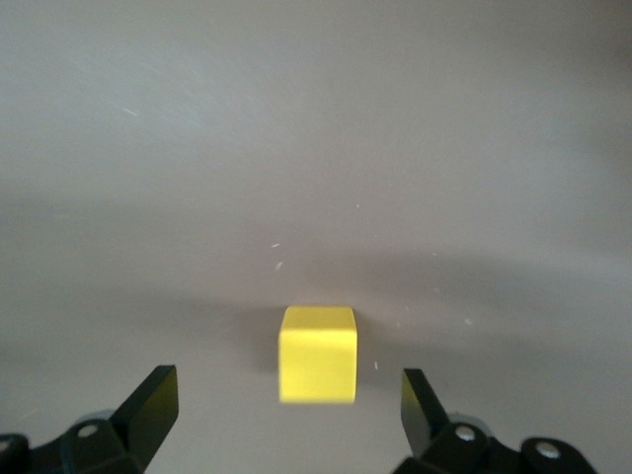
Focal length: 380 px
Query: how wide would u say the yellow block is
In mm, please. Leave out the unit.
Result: 47
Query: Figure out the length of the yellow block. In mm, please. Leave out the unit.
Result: 67
